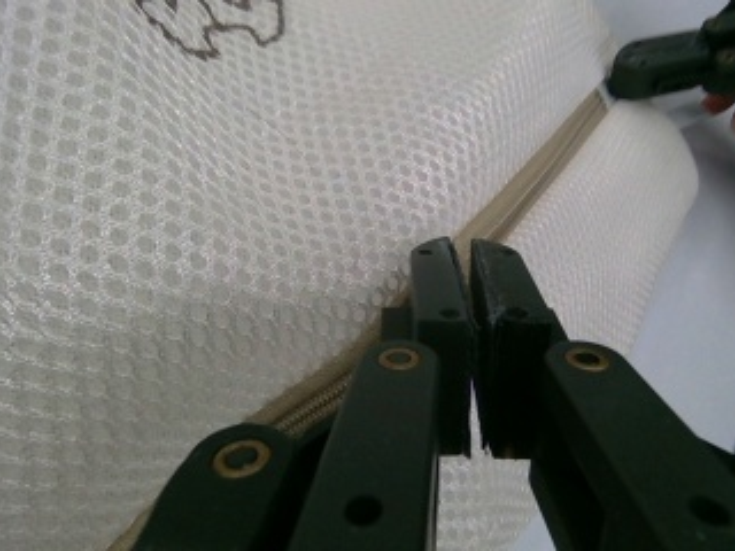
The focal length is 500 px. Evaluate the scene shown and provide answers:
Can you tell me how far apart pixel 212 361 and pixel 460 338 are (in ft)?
0.15

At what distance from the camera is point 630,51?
229 mm

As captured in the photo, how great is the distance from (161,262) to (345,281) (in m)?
0.04

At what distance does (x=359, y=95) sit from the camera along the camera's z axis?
14.5 centimetres

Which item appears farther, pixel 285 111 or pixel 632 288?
pixel 632 288

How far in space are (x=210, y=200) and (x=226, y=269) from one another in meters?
0.03

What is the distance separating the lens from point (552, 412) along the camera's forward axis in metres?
0.07

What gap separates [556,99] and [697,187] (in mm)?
107

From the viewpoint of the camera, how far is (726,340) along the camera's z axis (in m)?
0.25

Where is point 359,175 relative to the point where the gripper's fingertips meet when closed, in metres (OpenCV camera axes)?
(-0.022, -0.027, 0.013)

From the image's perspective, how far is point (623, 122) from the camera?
0.738ft

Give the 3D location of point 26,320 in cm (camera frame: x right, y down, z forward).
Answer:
(-5.3, 0.7, 8.2)

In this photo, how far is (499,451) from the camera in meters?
0.08

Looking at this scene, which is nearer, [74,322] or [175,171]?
[74,322]

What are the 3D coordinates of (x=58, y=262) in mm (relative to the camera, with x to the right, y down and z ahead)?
(-57, -2, 98)

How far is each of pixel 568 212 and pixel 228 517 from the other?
16.5cm

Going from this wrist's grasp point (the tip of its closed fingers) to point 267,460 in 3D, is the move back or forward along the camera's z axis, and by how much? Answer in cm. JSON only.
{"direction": "back", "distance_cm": 5.1}

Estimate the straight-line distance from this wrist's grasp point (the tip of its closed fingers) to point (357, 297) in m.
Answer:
0.02

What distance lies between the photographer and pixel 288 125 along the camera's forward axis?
134mm

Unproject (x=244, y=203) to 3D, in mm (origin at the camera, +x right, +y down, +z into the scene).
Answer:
(-28, -17, 119)

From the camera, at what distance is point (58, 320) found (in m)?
0.09

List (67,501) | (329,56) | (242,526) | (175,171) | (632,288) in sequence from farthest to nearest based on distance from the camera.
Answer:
(632,288) > (329,56) > (175,171) > (67,501) > (242,526)

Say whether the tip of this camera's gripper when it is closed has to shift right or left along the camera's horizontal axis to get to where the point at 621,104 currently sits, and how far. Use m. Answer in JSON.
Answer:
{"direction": "right", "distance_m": 0.104}

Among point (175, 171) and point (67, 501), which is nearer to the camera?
point (67, 501)

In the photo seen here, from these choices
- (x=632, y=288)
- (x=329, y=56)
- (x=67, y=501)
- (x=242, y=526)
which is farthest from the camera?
(x=632, y=288)

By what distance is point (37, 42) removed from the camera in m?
0.10

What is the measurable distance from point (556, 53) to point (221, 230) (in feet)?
0.54
